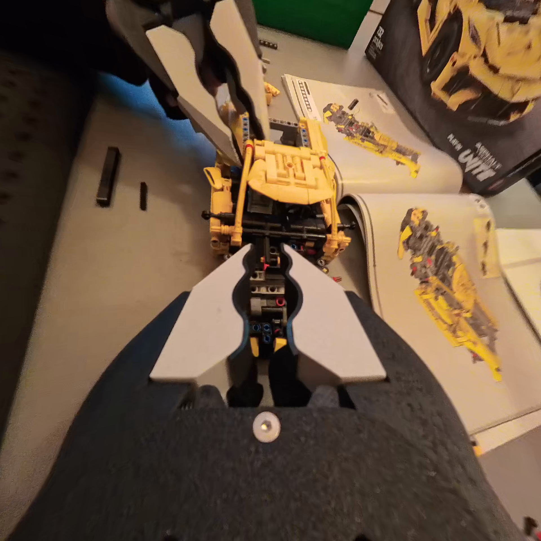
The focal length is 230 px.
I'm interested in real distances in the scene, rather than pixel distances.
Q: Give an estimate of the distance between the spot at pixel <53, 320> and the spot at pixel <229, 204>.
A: approximately 0.152 m
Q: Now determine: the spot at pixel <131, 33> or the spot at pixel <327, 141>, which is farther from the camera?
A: the spot at pixel <327, 141>
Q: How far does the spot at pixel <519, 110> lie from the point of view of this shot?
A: approximately 0.288 m
